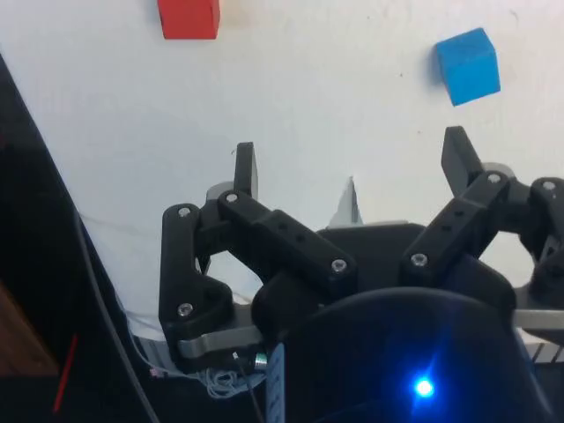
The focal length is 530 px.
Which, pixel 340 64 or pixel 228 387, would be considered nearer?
pixel 340 64

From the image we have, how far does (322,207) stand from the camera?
2.414ft

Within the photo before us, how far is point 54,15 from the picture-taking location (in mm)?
543

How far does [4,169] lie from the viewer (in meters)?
1.143

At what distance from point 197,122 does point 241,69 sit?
9.0 centimetres

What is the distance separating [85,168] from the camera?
0.687m

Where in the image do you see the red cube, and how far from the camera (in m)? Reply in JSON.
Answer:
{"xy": [189, 18], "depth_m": 0.493}

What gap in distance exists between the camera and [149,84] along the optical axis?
1.966 feet

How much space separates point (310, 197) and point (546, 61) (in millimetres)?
317

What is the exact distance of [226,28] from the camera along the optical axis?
553mm

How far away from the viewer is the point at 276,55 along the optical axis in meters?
0.574

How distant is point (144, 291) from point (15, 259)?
0.430 m

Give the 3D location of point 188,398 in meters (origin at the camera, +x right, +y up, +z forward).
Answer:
(-0.191, -0.356, 1.080)

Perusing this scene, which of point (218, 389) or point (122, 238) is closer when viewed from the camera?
point (122, 238)

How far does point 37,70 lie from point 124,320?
1.839 feet

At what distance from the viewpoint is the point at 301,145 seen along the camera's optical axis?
660 mm

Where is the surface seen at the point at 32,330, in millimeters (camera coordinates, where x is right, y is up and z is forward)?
(-474, -207, 1020)

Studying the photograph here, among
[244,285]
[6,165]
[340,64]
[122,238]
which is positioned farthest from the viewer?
[6,165]

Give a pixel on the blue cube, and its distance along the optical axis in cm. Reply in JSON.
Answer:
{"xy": [469, 64], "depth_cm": 52.9}
